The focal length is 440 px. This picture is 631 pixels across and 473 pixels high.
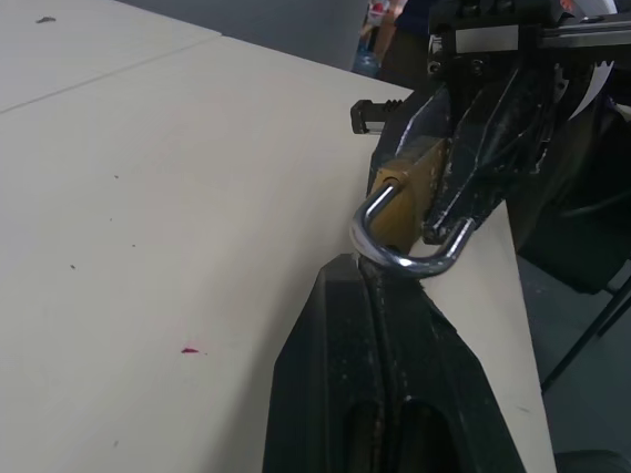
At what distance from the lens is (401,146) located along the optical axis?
10.9cm

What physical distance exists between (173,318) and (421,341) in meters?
0.158

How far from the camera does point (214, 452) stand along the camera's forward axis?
15.8cm

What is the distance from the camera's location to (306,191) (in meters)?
0.316

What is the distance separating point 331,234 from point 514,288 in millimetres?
122

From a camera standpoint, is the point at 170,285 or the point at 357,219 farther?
the point at 170,285

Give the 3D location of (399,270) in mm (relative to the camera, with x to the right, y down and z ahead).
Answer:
(15, 6, 79)

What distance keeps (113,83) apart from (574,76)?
388 mm

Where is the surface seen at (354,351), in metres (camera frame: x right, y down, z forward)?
(0.006, 0.017, 0.063)

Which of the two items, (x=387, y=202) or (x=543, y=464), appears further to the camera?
(x=543, y=464)

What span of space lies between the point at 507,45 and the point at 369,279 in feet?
0.275

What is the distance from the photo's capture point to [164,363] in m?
0.181

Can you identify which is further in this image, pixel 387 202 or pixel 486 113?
pixel 486 113

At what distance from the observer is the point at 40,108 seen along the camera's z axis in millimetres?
333

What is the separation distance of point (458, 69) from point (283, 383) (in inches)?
4.37

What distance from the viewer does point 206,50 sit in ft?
1.786

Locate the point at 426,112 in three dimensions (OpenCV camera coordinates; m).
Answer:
(0.031, -0.035, 0.121)

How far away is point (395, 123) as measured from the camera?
11.9 cm

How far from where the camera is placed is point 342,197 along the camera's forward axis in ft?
1.048

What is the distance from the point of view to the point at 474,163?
0.097 metres

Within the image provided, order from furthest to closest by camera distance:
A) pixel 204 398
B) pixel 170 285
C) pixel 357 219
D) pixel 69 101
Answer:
pixel 69 101 > pixel 170 285 > pixel 204 398 > pixel 357 219

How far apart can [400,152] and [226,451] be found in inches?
4.92

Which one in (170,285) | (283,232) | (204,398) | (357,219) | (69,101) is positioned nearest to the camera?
(357,219)
